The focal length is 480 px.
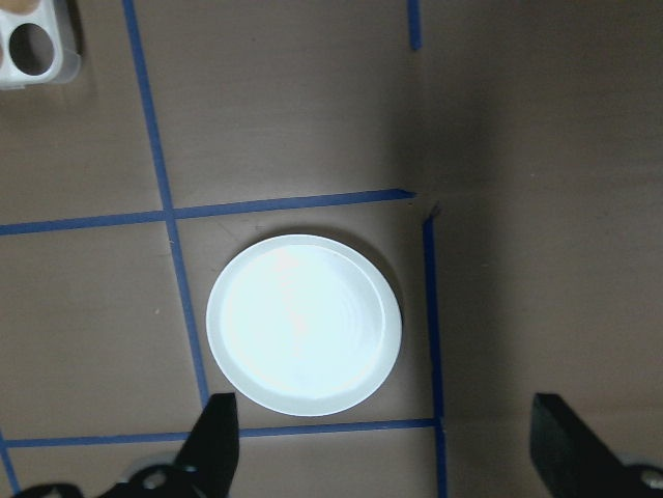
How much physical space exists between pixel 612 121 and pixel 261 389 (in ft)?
1.331

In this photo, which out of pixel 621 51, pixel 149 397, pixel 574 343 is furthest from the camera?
pixel 149 397

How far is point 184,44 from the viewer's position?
1.343 feet

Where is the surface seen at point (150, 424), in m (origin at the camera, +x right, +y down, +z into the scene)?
(-0.196, 0.186, 0.508)

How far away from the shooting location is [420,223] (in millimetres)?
438

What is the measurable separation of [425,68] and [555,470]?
1.150 ft

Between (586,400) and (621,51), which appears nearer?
(621,51)

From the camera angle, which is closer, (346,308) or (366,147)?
(366,147)

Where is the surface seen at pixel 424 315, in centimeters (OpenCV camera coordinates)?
(8.5, 6.4, 46.1)

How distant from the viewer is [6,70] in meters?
0.395

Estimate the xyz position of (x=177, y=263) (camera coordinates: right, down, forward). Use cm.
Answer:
(-15.2, 1.3, 46.0)

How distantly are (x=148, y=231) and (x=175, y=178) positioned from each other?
58mm

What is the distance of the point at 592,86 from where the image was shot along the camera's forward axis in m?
0.401

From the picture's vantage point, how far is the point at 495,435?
19.27 inches

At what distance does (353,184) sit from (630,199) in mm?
245

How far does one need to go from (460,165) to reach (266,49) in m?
0.195

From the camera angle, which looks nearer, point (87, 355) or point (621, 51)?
point (621, 51)

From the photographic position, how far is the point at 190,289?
0.467m

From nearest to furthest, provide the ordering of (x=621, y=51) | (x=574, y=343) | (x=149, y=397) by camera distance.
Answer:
1. (x=621, y=51)
2. (x=574, y=343)
3. (x=149, y=397)

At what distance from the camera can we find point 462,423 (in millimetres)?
488

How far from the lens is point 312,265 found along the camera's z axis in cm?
44.8

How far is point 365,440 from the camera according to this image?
49.9cm

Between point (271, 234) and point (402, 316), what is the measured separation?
0.147 meters
